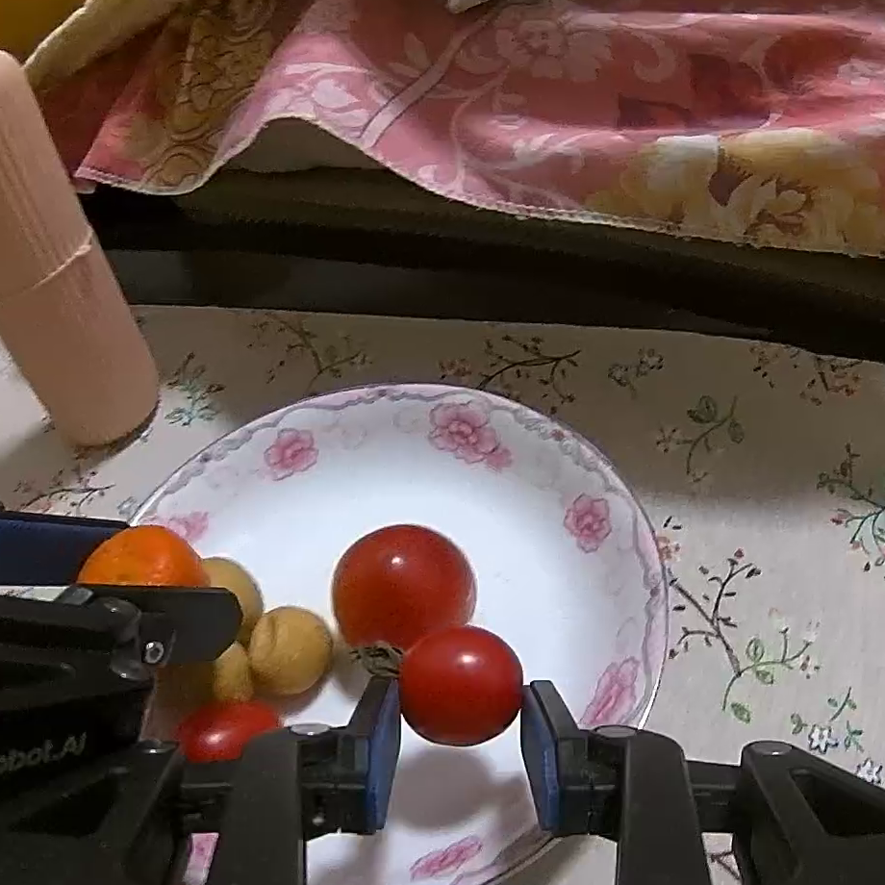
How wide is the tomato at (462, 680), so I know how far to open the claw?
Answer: Close to 2.4 centimeters.
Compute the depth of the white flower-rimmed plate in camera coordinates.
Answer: 22.9 centimeters, roughly.
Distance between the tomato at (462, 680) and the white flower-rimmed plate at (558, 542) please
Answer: Looks like 10.2 centimeters.
